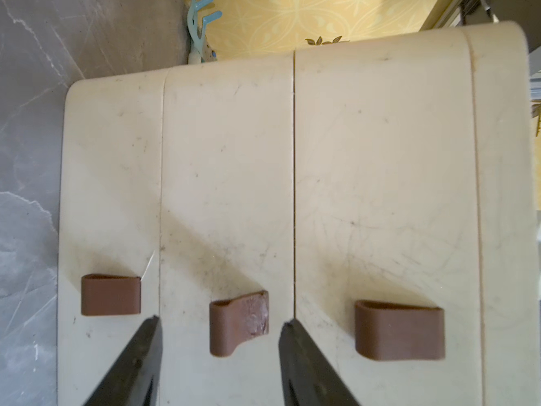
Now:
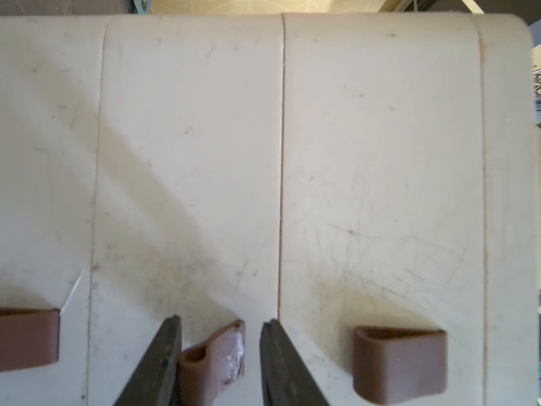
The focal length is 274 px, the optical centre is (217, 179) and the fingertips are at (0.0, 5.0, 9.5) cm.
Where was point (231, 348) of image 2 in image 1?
[256, 309]
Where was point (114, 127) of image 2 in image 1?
[172, 149]
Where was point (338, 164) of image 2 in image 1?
[338, 170]
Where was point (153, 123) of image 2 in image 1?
[196, 145]
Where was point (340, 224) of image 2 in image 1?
[343, 217]
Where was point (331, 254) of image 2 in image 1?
[336, 241]
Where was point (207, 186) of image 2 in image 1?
[235, 190]
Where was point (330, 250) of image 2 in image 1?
[335, 237]
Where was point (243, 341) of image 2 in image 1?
[267, 306]
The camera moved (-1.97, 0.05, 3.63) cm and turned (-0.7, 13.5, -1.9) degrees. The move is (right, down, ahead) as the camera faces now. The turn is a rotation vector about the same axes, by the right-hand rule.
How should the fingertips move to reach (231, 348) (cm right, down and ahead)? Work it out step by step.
Match in image 1: (256, 309)
Lens distortion: small
Corrected for the turn = (256, 309) rotated by (0.7, -13.5, 1.9) degrees = (187, 305)
Disparity in x = 187 - 231 = -44 px
Pixels from centre = 187 - 217 = -30 px
Depth = (focal length * move right - pixels from centre * move ahead) / disparity = (274 * (-1.97) - (-30) * 3.63) / (-44) = (-539.78 - (-108.9)) / (-44) = -430.88 / (-44) = 9.8 cm
Right of the camera ~ 0.5 cm
Down from the camera ~ 5.7 cm
From the fingertips = (right, down, depth) - fingertips = (0.5, 5.7, 9.8) - (0.0, 5.0, 9.5) = (0.5, 0.7, 0.3) cm
Between the fingers? yes
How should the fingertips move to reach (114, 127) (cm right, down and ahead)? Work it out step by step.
Match in image 1: (172, 149)
Lens distortion: small
Corrected for the turn = (172, 149) rotated by (0.7, -13.5, 1.9) degrees = (103, 141)
Disparity in y = 141 - 127 = 14 px
Pixels from centre = 141 - 179 = -38 px
Depth = (focal length * move down - pixels from centre * move ahead) / disparity = (274 * 0.05 - (-38) * 3.63) / 14 = (13.7 - (-137.94)) / 14 = 151.64 / 14 = 10.8 cm
Right of the camera = (x - centre x) * depth / focal length = (114 - 217) * 10.8 / 274 = -4.1 cm
Down from the camera = (y - centre y) * depth / focal length = (127 - 179) * 10.8 / 274 = -2.0 cm
From the fingertips = (right, down, depth) - fingertips = (-4.1, -2.0, 10.8) - (0.0, 5.0, 9.5) = (-4.1, -7.0, 1.3) cm
Between the fingers? no
